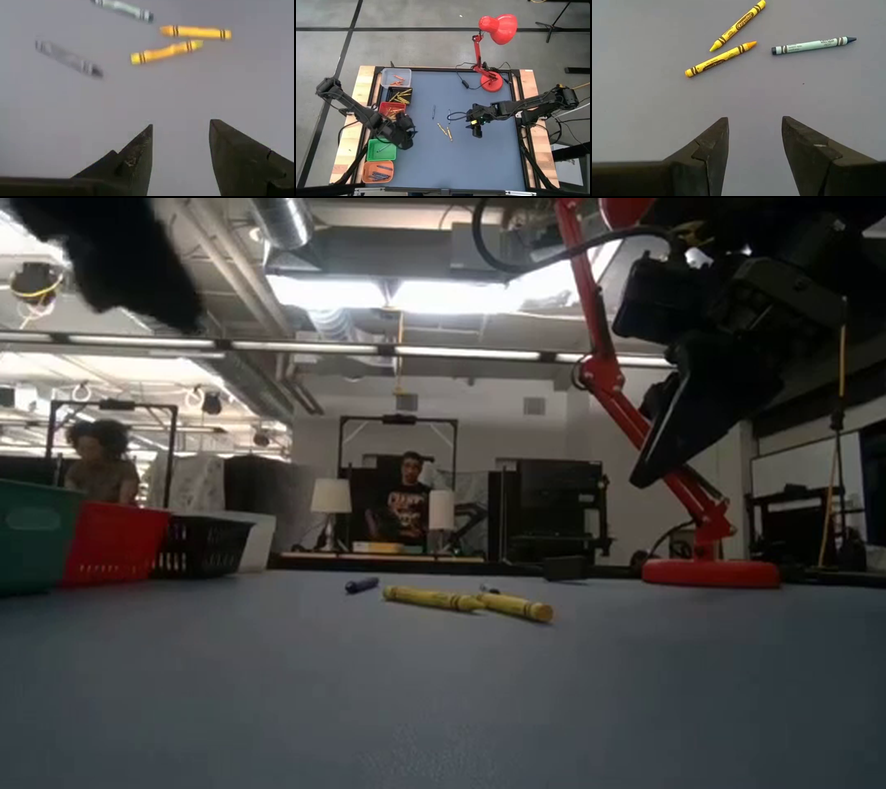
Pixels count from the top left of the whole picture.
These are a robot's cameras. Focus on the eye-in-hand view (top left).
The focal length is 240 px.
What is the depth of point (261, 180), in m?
0.062
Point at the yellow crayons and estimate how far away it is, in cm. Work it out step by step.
Pixel: (175, 50)
Opposite edges: (130, 60), (203, 43)
Apparent span = sqrt((203 - 130)**2 + (60 - 43)**2) = 75 px
Real span ~ 9.5 cm
Depth = focal length * real span / apparent span = 240 * 9.5 / 75 = 30.4 cm
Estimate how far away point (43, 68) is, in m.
0.281
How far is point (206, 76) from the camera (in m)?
0.287
